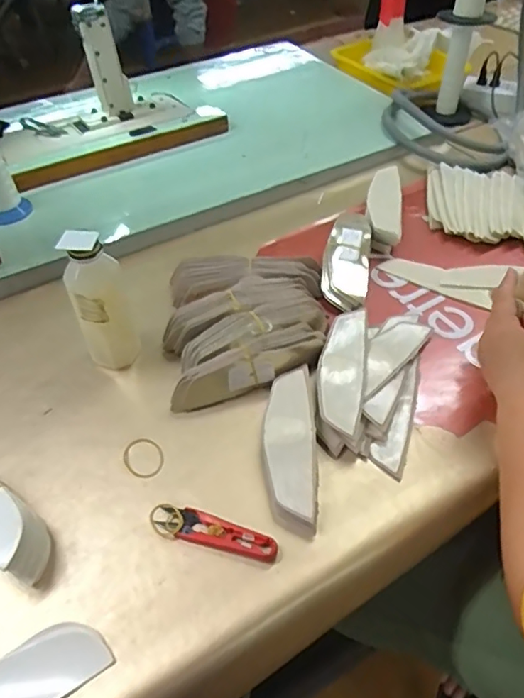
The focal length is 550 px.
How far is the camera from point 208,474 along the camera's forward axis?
55.7cm

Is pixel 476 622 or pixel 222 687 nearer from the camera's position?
pixel 222 687

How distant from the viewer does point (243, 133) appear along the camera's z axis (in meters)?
0.911

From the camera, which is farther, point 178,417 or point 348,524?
point 178,417

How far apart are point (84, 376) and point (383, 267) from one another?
15.97 inches

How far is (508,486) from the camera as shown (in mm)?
481

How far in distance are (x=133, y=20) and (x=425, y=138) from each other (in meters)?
1.731

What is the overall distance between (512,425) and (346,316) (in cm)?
22.1

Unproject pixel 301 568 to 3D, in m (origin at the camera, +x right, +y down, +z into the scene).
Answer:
(0.035, 0.197, 0.488)

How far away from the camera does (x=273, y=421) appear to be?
561mm

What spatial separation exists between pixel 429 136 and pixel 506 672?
2.531 ft

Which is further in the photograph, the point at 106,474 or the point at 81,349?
the point at 81,349

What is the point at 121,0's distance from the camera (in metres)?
2.033

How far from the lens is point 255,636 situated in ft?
1.517

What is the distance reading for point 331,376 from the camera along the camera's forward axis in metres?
0.587

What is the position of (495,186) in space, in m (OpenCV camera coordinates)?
(0.352, -0.245, 0.820)

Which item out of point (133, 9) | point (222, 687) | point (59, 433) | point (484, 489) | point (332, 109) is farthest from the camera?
point (133, 9)

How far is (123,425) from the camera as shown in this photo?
0.580 meters

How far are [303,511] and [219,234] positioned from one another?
0.436 metres

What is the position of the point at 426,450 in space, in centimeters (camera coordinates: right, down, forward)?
(16.8, 10.4, 55.8)

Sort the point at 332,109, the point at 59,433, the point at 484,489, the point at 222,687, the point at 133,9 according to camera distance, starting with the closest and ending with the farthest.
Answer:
the point at 222,687 < the point at 484,489 < the point at 59,433 < the point at 332,109 < the point at 133,9

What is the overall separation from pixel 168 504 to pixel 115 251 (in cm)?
36.8

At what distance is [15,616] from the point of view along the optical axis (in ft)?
1.540
